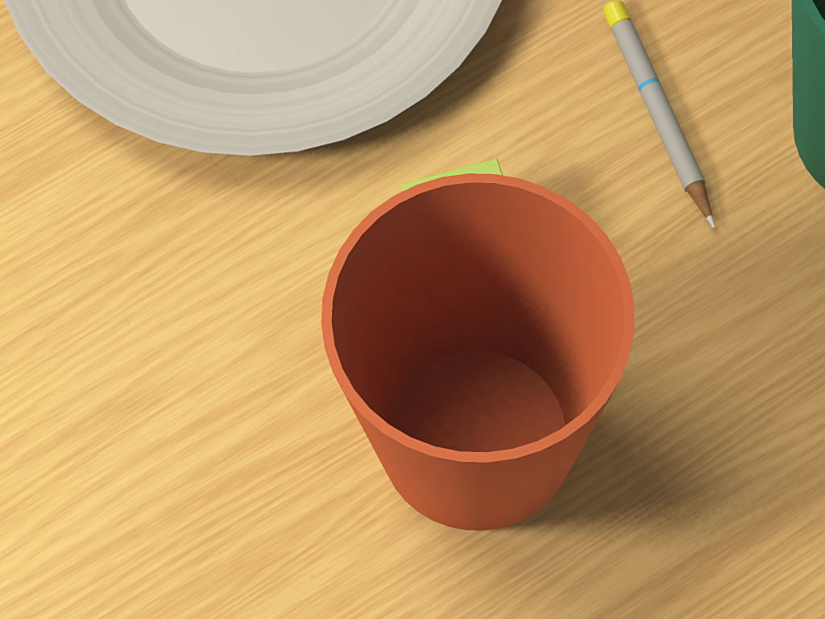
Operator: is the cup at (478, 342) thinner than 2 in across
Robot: no
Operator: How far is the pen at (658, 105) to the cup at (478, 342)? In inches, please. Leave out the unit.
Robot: 4.2
